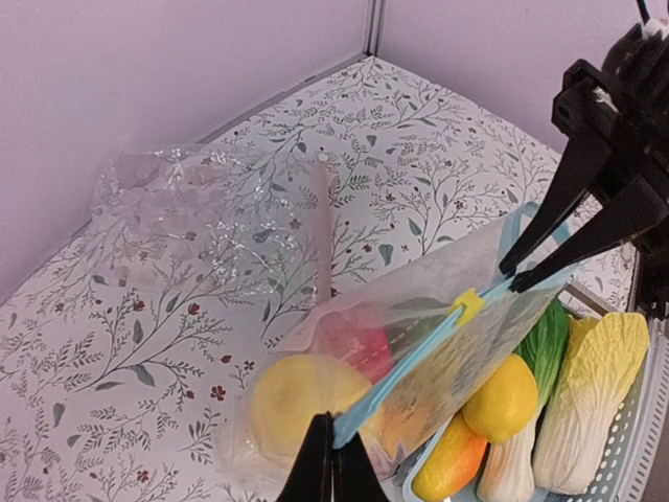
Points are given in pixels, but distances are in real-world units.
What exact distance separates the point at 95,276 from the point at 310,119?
43.3 centimetres

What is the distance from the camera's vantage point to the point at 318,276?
429 millimetres

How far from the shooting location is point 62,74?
318 mm

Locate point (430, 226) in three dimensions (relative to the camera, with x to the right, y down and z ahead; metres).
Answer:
(0.137, -0.028, 0.482)

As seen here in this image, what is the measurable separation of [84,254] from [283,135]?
1.208 feet

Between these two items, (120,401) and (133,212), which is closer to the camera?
(120,401)

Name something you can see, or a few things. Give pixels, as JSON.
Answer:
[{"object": "yellow slider", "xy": [467, 306]}]

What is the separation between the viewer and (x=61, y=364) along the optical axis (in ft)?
1.104

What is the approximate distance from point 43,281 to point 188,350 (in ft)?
0.864

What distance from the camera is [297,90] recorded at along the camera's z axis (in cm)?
67.9

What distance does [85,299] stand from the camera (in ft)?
1.272

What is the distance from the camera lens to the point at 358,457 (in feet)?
0.228

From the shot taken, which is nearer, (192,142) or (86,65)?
(86,65)

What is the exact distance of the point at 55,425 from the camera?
29.5cm

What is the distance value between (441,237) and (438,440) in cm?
27.5

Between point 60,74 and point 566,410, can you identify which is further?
point 60,74

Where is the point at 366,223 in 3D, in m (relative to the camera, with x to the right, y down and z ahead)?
(0.047, -0.031, 0.479)

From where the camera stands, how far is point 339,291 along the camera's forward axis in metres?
0.419
